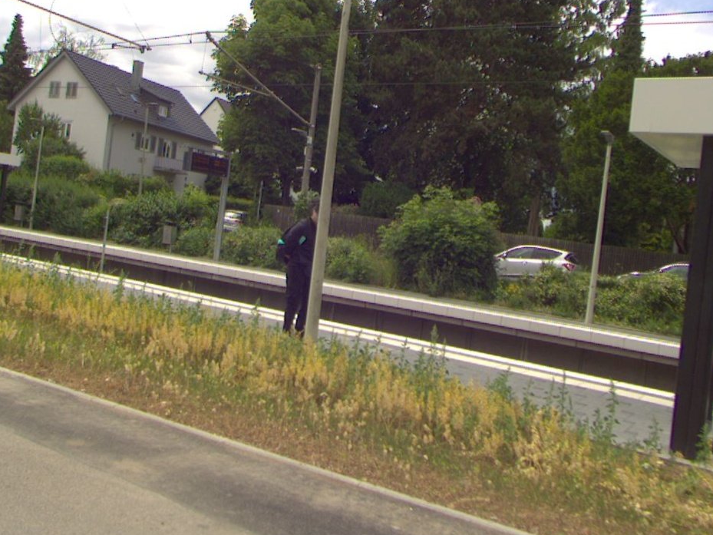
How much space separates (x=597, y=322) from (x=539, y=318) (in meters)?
1.81

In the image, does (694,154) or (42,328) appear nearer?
(694,154)

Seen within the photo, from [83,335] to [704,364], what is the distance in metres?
5.38

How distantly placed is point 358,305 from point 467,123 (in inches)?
623

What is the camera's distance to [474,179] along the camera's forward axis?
3460cm

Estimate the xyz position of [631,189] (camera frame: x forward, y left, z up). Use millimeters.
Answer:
(25879, -8974, 2495)

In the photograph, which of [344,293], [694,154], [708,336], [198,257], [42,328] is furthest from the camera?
[198,257]

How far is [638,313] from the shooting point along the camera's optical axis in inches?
716

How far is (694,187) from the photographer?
24.9 metres

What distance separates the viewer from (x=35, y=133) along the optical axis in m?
48.7

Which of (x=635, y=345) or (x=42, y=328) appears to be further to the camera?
(x=635, y=345)

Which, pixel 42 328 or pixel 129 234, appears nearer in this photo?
pixel 42 328

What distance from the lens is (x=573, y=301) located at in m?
18.8

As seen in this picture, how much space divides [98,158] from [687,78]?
160 feet

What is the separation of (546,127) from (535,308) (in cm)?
1788

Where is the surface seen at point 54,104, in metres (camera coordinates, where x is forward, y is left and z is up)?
(51.33, 21.36, 11.14)

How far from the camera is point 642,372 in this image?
15.4m

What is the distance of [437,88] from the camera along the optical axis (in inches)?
1283

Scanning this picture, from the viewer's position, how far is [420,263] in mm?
20613

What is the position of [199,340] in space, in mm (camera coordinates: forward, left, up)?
(6875, 1454, -639)

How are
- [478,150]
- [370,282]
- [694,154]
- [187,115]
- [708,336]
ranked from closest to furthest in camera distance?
1. [708,336]
2. [694,154]
3. [370,282]
4. [478,150]
5. [187,115]

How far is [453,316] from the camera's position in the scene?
16.7m

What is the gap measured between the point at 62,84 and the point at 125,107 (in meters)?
4.92
